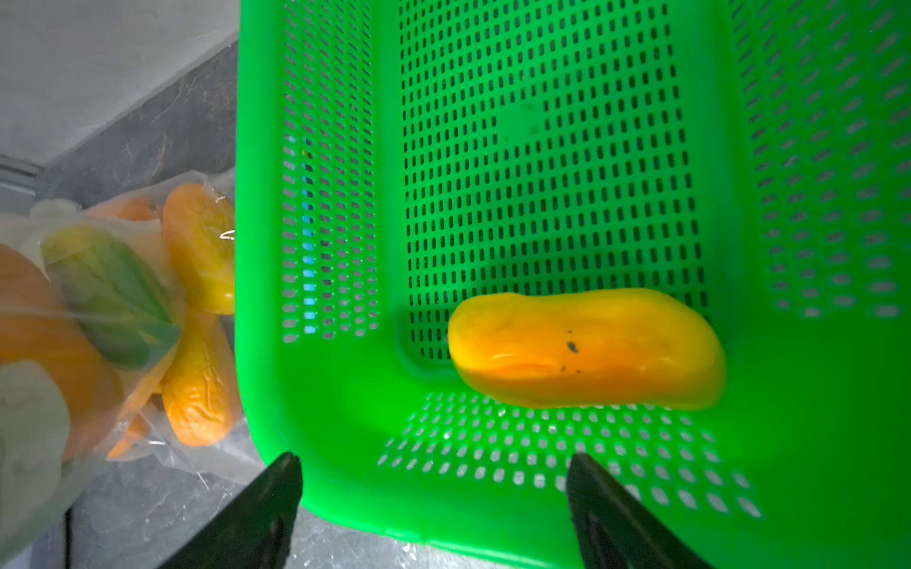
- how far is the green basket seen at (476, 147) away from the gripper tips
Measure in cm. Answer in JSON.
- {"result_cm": 18.1}
